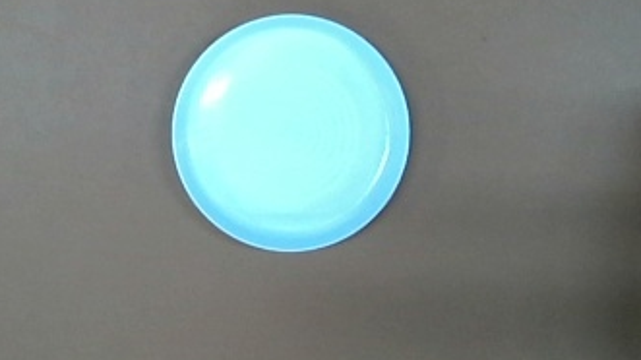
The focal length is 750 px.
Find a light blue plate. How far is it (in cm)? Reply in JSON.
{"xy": [291, 120], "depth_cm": 60.2}
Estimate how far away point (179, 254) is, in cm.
61.6
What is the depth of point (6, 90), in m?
0.616
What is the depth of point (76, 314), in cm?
62.3
